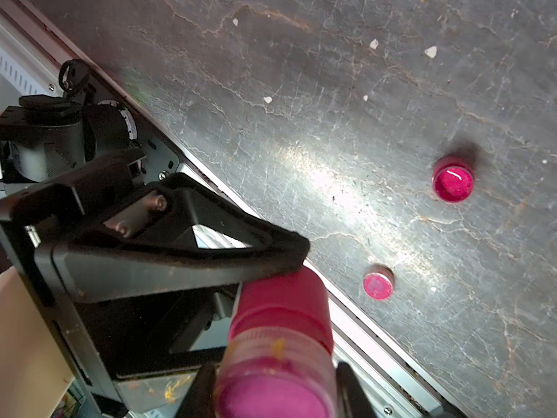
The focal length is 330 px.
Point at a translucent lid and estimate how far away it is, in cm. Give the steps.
Position in the image: (277, 404)
Edge pixels: (214, 389), (335, 389)
Span in the image = 335 − 214 = 121 px
True span ≈ 3.1 cm
Depth = focal length × true span ÷ span in the image = 330 × 3.1 ÷ 121 = 8.5 cm
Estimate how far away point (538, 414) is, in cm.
33.6
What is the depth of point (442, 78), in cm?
27.9
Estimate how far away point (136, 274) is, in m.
0.108
